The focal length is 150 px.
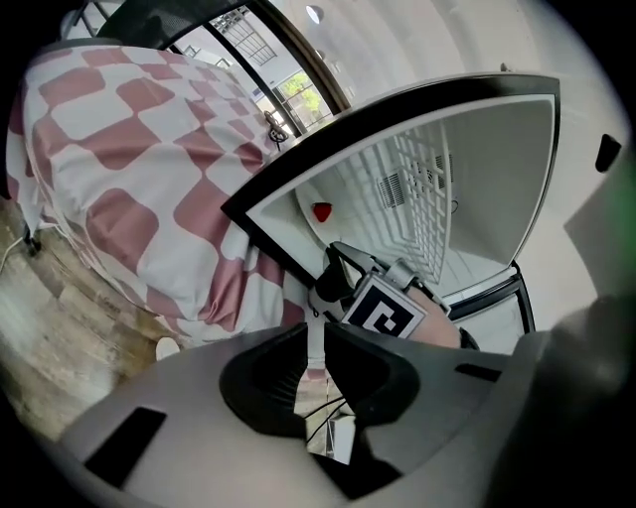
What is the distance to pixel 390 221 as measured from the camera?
0.381 m

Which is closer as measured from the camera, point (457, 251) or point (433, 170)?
point (433, 170)

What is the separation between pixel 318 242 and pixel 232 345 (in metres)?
0.206

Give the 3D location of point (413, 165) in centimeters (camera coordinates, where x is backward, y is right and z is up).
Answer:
(-20.0, 15.7, 14.4)

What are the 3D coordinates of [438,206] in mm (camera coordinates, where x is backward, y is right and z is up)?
(-181, 179, 68)

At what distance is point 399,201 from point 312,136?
12.82 inches

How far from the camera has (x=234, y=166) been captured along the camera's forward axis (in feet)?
0.675

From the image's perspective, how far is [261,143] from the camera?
11.96 inches

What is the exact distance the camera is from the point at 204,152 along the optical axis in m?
0.155

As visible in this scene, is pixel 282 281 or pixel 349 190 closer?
pixel 282 281

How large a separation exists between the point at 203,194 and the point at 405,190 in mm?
389

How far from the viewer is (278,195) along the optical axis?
0.425 feet

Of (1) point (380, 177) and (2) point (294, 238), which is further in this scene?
(1) point (380, 177)

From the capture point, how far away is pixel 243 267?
169 millimetres

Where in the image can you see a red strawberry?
(320, 211)

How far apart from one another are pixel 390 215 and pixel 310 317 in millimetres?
316

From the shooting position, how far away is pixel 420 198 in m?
0.236

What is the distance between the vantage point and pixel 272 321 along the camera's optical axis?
177 millimetres
